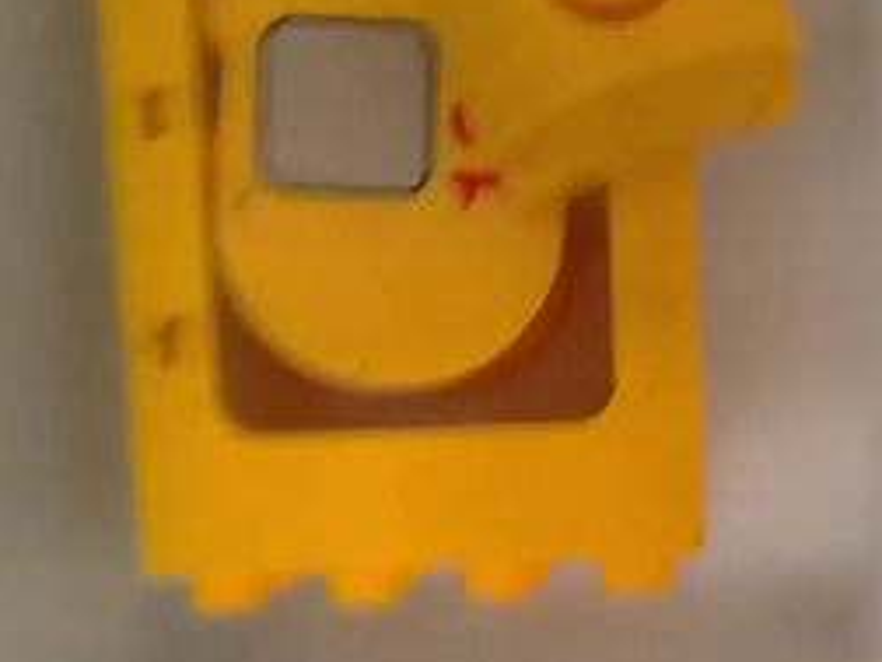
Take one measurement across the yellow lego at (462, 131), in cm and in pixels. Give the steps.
Physical span: about 7.0 cm
Opposite edges: (113, 147), (760, 119)
Apparent span = sqrt((760 - 113)^2 + (147 - 119)^2) = 648 px
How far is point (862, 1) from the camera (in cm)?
18.2
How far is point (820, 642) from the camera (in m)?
0.19
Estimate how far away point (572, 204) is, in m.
0.15
